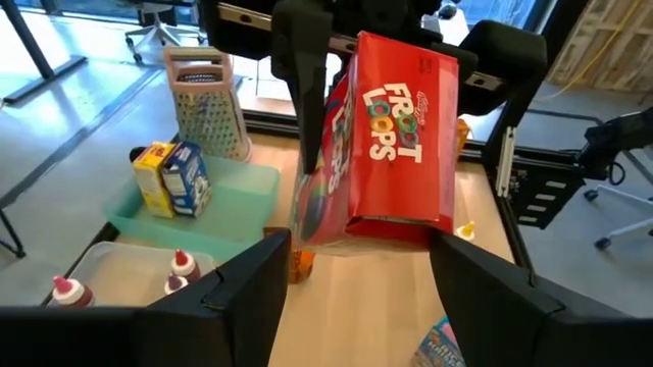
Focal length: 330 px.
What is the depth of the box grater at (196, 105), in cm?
62.3
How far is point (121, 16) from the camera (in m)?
3.320
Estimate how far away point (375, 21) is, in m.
0.174
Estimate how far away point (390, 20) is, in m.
0.174
